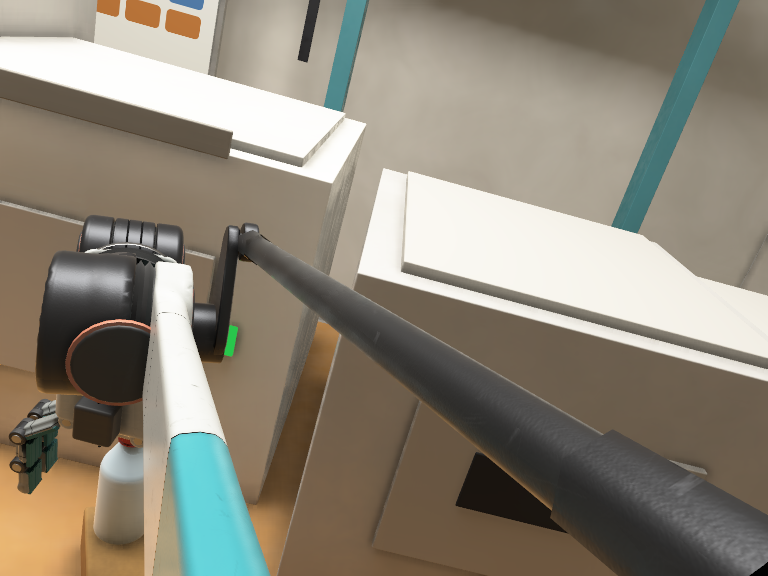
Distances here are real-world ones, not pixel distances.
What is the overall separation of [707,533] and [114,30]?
8.889 feet

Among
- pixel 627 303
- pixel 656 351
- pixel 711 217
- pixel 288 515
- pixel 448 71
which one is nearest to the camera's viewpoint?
pixel 656 351

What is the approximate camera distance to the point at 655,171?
2092 mm

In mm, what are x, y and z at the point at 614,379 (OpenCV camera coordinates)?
(220, 87, 593)

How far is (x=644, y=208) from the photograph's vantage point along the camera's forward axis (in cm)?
213.9

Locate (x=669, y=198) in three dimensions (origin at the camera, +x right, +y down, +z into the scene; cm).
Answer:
(125.8, -39.4, 274.1)

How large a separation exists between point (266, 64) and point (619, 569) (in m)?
2.763

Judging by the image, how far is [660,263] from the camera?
86.4 cm

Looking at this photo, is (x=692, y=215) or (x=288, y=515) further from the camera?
(x=692, y=215)

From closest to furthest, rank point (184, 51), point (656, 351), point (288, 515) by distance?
point (656, 351)
point (288, 515)
point (184, 51)

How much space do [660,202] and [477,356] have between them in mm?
2479

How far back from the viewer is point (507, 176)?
8.984 feet

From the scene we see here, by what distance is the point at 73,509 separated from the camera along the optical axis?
2.503 ft

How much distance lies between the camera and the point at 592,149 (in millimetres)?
2679

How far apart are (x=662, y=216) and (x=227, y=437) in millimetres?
2492

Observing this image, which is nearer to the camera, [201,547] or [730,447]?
[201,547]

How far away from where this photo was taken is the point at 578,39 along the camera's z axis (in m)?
2.521

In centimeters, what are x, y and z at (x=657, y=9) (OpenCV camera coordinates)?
(108.5, -110.5, 246.8)

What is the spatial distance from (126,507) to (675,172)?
266.5cm

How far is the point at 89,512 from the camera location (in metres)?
0.691

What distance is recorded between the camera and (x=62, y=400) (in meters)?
0.518

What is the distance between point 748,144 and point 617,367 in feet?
8.331
